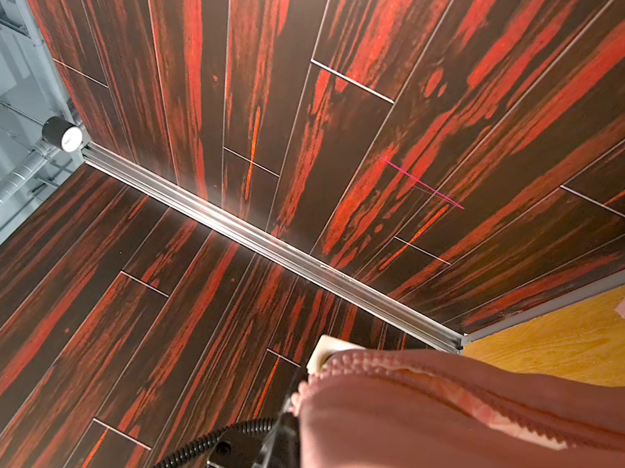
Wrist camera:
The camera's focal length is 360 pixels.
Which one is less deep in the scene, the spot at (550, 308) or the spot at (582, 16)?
The spot at (582, 16).

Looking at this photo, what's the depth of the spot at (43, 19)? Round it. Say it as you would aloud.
Fifty-four centimetres.

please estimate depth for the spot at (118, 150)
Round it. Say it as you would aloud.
Seventy-eight centimetres.

